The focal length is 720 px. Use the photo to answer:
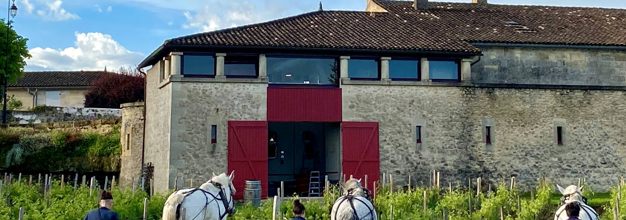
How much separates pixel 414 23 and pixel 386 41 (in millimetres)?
3150

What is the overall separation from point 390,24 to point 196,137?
759 centimetres

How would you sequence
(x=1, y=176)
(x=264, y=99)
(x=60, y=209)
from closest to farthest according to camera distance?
1. (x=60, y=209)
2. (x=264, y=99)
3. (x=1, y=176)

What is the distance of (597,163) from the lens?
2170cm

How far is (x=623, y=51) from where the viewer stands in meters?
23.7

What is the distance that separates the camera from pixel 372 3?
27.2m

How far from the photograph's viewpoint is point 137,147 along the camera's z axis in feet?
77.5

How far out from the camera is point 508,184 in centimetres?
2123

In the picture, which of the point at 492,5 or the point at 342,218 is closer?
the point at 342,218

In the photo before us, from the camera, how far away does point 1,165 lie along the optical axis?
25204mm

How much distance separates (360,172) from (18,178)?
10.9 metres

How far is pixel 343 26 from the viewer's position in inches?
892

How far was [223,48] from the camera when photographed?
19.7m

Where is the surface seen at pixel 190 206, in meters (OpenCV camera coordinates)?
(-1.88, 1.48, 11.15)

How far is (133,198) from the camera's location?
1694 centimetres

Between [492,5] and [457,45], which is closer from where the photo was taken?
[457,45]

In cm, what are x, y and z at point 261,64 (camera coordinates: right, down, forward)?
(-143, -127, 2023)

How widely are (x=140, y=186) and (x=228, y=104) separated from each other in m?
4.27

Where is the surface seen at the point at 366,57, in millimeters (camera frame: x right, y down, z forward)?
(1544, -1514, 20912)

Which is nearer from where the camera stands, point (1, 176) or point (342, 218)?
point (342, 218)

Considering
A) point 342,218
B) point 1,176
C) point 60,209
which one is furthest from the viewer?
point 1,176

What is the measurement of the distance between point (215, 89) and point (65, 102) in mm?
28616

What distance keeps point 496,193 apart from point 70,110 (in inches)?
751
